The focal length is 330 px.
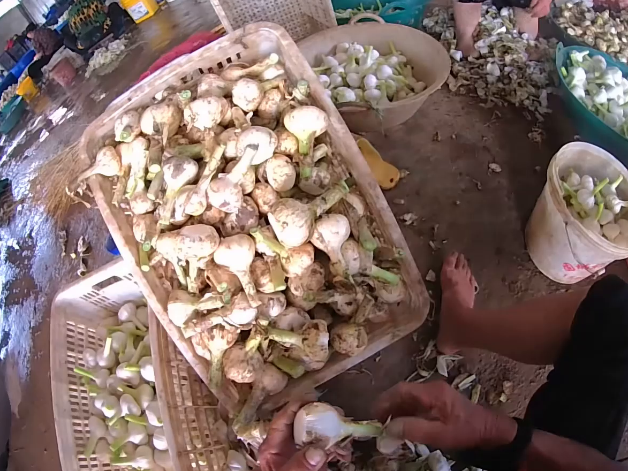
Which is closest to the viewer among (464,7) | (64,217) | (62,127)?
(464,7)

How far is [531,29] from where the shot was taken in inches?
37.89

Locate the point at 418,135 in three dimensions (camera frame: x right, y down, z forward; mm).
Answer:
(313, -313, 941)

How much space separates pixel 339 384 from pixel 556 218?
23.13 inches

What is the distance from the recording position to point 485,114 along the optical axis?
0.941 metres

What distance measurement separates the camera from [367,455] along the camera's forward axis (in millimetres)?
561

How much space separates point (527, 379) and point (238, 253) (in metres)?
0.666

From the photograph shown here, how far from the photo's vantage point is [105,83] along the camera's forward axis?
2.004m

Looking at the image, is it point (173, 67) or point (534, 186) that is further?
point (534, 186)

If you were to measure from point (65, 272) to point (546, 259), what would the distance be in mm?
1660

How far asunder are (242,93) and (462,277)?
58.0cm

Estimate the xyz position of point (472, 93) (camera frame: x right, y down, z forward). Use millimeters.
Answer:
(545, -522, 990)

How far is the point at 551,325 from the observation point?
33.8 centimetres

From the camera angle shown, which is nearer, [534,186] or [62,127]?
[534,186]

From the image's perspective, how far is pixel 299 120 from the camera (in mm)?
413

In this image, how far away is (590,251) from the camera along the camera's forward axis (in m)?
0.504

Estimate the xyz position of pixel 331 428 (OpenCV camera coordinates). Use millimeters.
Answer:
(15, 175, 261)

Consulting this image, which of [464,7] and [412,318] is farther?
[464,7]

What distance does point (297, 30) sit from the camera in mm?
1292

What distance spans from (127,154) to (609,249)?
847 mm

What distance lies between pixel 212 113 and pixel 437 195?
2.107 feet

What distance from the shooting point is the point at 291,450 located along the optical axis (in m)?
0.275

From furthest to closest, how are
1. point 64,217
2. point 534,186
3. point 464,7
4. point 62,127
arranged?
point 62,127, point 64,217, point 464,7, point 534,186
